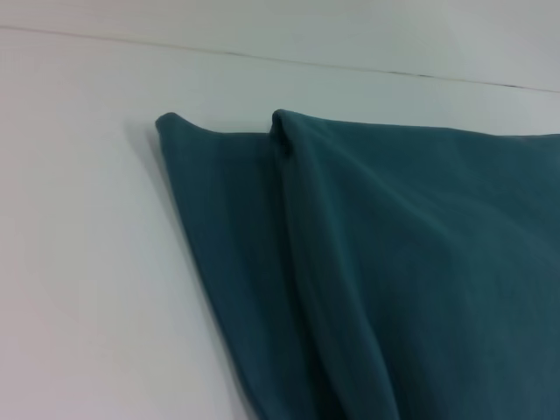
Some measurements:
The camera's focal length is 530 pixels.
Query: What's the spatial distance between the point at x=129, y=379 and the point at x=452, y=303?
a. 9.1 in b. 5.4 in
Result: b
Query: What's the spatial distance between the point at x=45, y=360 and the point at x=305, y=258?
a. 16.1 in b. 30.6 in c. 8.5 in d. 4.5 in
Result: d
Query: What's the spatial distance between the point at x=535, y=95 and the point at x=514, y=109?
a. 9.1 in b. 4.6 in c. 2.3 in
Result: c
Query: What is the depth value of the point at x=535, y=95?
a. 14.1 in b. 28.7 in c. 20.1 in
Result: c
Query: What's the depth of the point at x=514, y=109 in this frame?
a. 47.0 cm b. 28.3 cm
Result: a
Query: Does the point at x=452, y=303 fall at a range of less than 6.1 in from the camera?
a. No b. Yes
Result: a
